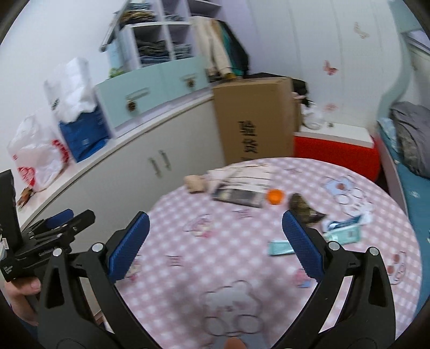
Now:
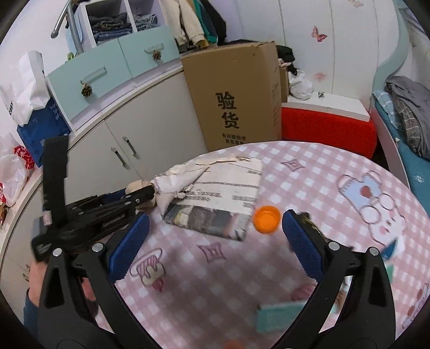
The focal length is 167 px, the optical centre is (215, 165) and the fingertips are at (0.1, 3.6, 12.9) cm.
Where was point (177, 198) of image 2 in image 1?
[221, 184]
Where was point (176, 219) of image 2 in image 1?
[220, 196]
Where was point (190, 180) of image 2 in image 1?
[229, 175]
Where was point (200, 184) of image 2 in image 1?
[235, 178]
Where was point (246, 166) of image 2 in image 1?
[264, 169]
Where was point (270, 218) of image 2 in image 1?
[277, 196]
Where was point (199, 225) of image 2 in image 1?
[235, 198]
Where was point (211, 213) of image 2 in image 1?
[243, 192]
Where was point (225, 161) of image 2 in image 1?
[250, 166]
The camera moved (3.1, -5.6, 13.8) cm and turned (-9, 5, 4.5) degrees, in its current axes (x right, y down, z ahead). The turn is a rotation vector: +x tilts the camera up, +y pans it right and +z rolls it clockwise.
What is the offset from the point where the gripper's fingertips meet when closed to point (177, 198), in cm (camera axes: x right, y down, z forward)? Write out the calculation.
Match in image 1: (221, 184)
Lens distortion: small
With the camera's turn undone = (221, 184) rotated by (9, -5, -4.5) degrees = (207, 158)
Parallax in y = 158 - 198 = -40 px
Pixels from centre = 158 - 165 = -7 px
Depth = (focal length × move down - pixels from centre × move ahead) / parallax = (167 × (-5.6) - (-7) × 13.8) / (-40) = (-935.2 - (-96.6)) / (-40) = -838.6 / (-40) = 21.0 cm
Right of the camera ≈ -5.0 cm
Down from the camera ≈ 4.3 cm
Offset = (right, down, depth) - fingertips = (-5.0, 4.3, 21.0) - (0.1, 3.6, 12.9) = (-5.1, 0.7, 8.1) cm
Between the fingers? no
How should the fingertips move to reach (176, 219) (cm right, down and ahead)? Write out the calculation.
Match in image 1: (220, 196)
Lens distortion: too large to triangulate
Depth ≈ 18.8 cm
Right of the camera ≈ -4.7 cm
Down from the camera ≈ 6.4 cm
Offset = (right, down, depth) - fingertips = (-4.7, 6.4, 18.8) - (0.1, 3.6, 12.9) = (-4.8, 2.8, 5.9) cm
Between the fingers? no
